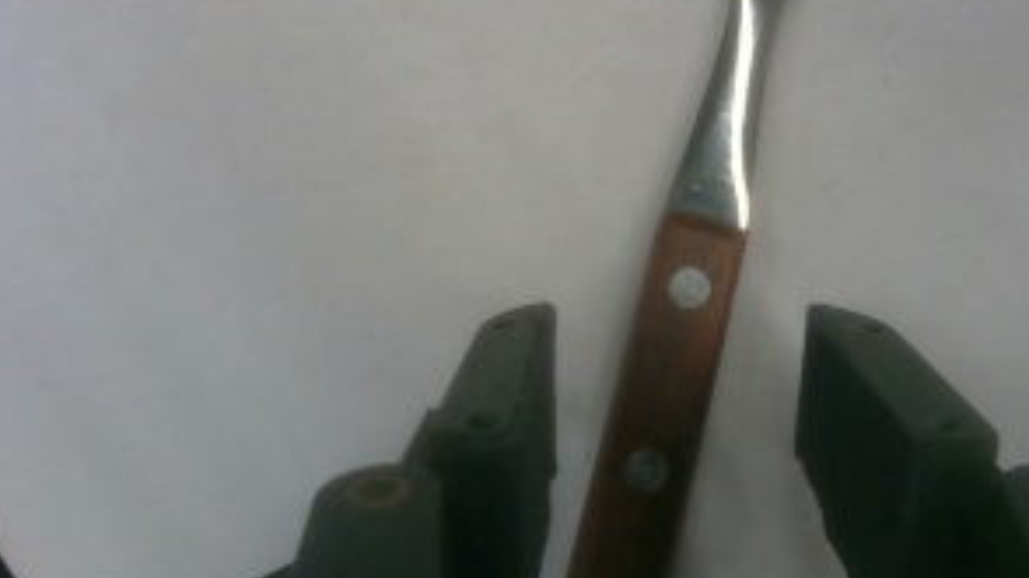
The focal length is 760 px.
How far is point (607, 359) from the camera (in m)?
0.12
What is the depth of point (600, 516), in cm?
11.3
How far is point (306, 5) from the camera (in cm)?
12.5
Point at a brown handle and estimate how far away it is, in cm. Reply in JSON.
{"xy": [670, 355], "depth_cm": 11.4}
